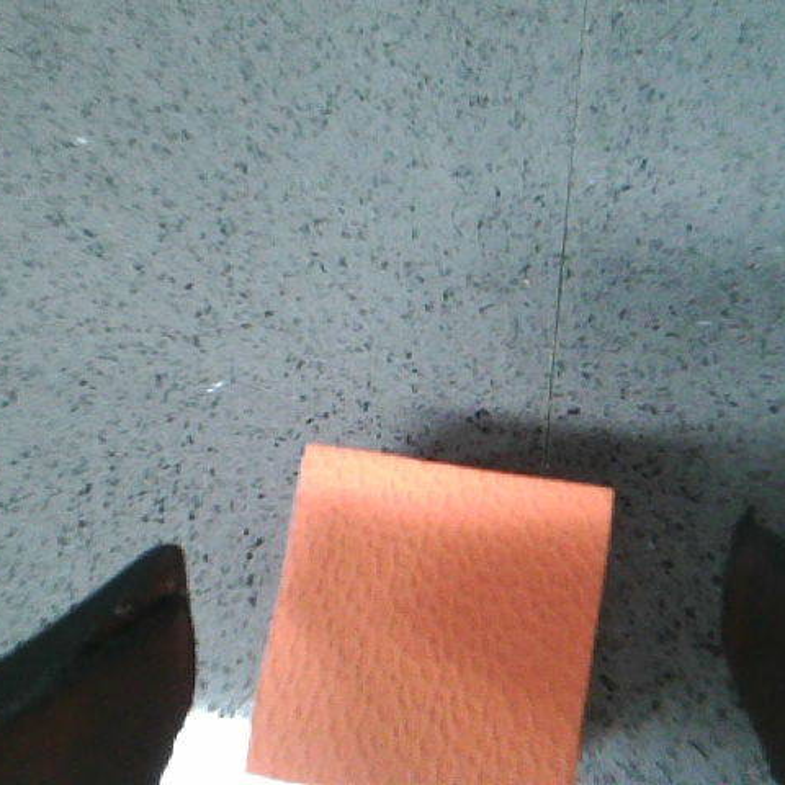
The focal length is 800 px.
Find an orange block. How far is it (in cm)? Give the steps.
Position in the image: (432, 645)
Edges: (276, 608), (591, 656)
Apparent size = sqrt((591 - 276)^2 + (656 - 608)^2) = 319 px
Physical size: about 5.9 cm
Depth = focal length * physical size / apparent size = 800 * 5.9 / 319 = 14.8 cm
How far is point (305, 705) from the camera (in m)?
0.147
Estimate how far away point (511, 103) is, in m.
0.239
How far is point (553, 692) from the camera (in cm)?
14.1
